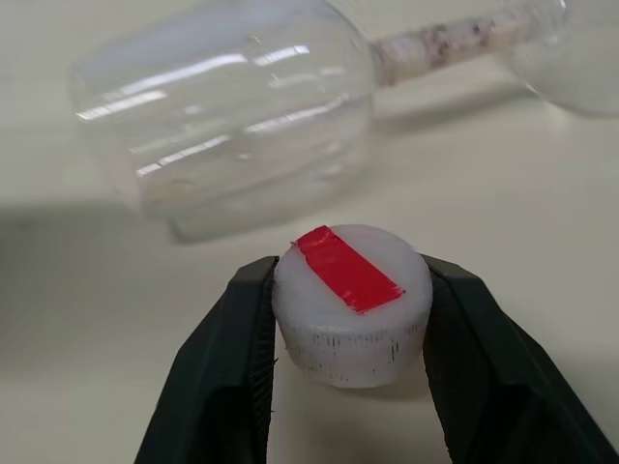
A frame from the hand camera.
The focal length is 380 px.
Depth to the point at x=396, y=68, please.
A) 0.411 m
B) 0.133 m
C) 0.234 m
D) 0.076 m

B

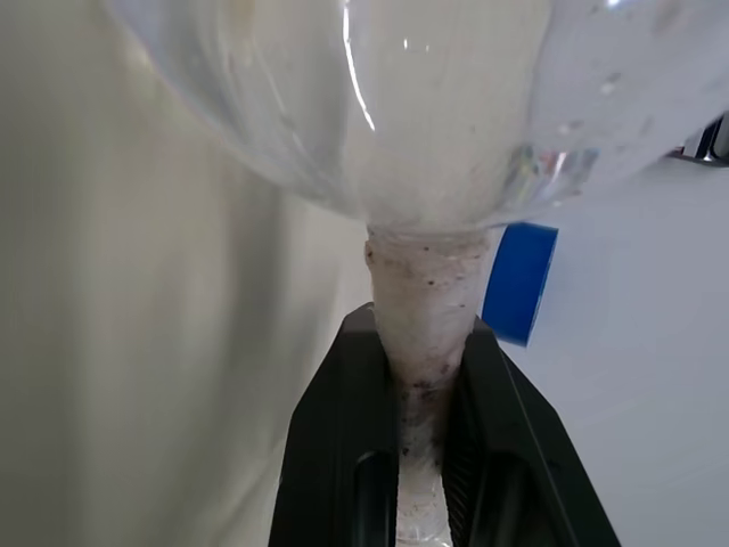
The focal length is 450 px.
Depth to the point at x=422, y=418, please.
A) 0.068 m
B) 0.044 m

A

